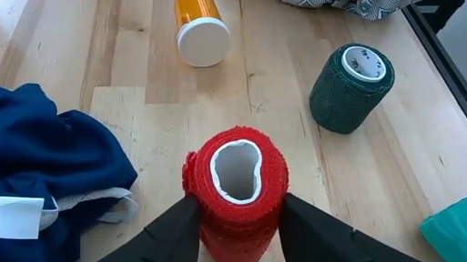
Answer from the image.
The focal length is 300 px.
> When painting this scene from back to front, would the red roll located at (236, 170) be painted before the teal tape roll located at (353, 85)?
no
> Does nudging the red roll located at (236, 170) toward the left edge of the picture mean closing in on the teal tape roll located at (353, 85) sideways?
no
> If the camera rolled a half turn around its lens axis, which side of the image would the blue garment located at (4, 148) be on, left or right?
right
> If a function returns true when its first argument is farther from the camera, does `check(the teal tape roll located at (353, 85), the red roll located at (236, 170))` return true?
yes
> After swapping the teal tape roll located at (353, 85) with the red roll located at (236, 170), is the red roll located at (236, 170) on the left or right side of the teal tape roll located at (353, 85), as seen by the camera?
right
